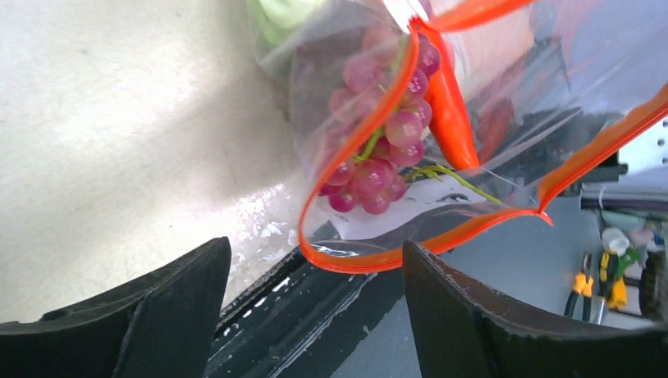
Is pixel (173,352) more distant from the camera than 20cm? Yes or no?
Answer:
No
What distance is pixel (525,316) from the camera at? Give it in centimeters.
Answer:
7.2cm
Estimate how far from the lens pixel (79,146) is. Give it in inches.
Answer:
8.8in
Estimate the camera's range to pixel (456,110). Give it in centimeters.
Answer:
22.6cm
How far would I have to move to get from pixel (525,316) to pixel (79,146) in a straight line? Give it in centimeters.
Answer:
25.9cm
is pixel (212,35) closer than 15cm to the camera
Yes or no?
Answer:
No
